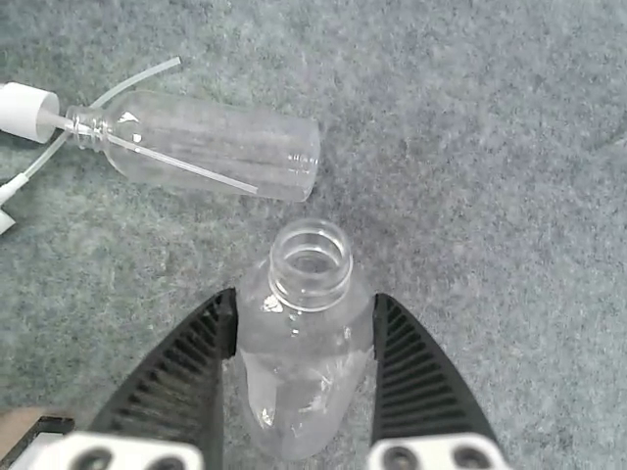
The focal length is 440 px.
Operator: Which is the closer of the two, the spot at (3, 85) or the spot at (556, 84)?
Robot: The spot at (3, 85).
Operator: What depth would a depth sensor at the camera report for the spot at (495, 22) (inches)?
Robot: About 12.0 inches.
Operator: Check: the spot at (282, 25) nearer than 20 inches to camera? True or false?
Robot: True.
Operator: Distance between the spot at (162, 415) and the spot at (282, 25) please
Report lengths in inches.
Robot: About 9.1 inches.
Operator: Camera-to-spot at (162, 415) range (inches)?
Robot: About 3.4 inches.
